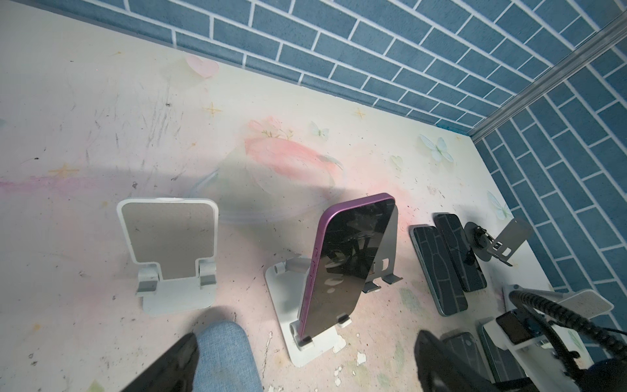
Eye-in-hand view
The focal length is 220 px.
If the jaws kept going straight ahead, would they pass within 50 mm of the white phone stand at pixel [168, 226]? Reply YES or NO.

NO.

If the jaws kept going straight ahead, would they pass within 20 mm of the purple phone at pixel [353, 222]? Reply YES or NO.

NO.

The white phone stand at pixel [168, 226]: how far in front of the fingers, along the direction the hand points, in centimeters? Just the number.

9.6

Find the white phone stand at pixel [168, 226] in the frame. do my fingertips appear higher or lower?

Lower.

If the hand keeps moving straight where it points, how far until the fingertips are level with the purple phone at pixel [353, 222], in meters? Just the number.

0.076

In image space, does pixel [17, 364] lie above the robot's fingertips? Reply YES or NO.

NO.

